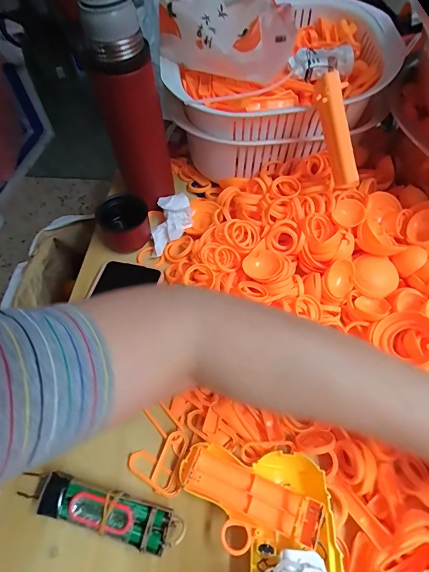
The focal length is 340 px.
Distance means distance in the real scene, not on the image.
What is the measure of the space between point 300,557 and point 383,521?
0.268 ft

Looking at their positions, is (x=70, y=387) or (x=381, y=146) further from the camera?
(x=381, y=146)

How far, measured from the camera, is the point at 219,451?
298mm

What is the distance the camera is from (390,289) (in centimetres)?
38.2

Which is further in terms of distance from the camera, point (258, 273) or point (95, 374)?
point (258, 273)

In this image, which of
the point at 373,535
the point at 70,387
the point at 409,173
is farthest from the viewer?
the point at 409,173

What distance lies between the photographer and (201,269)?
372mm

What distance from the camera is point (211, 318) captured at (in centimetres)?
21.9

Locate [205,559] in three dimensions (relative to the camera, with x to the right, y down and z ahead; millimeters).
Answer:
(-8, 225, 270)

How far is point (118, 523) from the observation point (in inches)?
10.48

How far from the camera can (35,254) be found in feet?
1.991

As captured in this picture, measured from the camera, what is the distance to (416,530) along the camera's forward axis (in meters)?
0.251

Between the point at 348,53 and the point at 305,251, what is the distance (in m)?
0.239

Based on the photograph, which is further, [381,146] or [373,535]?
[381,146]

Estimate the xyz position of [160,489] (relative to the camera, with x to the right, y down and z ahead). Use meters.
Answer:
(-0.048, 0.182, 0.295)

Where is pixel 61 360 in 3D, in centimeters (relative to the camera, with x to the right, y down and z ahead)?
(-7.6, 3.7, 16.5)

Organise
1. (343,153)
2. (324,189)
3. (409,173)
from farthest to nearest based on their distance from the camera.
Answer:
(409,173)
(324,189)
(343,153)

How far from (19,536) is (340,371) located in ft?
0.980

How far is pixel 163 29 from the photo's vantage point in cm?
40.4

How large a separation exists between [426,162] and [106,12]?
388 millimetres

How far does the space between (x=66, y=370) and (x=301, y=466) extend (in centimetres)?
23.6

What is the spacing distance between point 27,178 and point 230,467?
6.478ft

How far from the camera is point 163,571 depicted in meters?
0.267
